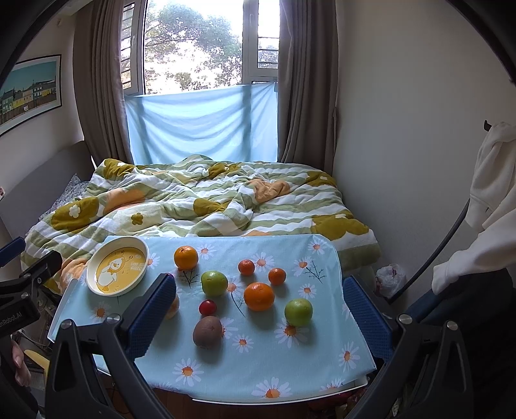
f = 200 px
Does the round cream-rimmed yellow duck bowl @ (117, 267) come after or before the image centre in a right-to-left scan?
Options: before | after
after
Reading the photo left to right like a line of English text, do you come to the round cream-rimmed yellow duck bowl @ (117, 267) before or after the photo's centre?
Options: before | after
before
